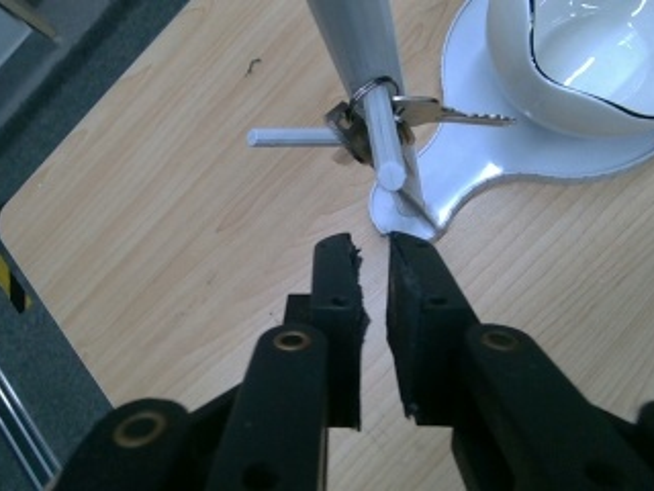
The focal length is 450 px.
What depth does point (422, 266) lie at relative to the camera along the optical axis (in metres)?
0.09

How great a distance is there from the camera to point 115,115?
0.40 metres

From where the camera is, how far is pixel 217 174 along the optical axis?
0.36m

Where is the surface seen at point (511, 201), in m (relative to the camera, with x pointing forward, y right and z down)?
(0.305, 0.127, -0.030)

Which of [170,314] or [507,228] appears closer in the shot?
[507,228]

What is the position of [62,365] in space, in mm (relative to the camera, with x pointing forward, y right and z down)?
(1082, -651, 294)

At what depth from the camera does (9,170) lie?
123.3cm

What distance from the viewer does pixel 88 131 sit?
0.41 m

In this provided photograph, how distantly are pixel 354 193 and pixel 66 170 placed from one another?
0.27 m

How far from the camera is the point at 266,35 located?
1.229 ft

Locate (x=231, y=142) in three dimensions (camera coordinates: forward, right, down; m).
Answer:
(0.367, -0.079, -0.085)

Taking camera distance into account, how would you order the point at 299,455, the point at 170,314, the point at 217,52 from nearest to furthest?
the point at 299,455 < the point at 170,314 < the point at 217,52

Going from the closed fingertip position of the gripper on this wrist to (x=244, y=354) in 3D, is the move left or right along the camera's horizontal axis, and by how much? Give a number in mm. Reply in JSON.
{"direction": "left", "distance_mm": 72}

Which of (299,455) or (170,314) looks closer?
(299,455)

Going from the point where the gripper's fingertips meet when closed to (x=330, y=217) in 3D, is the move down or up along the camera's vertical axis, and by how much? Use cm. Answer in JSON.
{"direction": "up", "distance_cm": 2.8}

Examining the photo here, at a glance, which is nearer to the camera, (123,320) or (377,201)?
(377,201)

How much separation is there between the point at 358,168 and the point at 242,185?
0.10m

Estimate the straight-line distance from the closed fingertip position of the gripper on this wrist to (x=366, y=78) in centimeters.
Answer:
5.9

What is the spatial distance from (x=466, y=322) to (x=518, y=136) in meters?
0.26

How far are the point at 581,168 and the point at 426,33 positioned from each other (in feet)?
0.50

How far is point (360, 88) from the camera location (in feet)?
0.44

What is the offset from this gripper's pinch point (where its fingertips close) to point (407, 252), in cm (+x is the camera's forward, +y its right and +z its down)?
(-1.7, 0.8, -0.6)

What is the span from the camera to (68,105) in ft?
3.99

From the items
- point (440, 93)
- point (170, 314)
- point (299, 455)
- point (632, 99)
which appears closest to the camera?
point (299, 455)

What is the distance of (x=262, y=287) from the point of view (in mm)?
340

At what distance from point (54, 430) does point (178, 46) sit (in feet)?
3.46

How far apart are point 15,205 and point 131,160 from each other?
0.13 meters
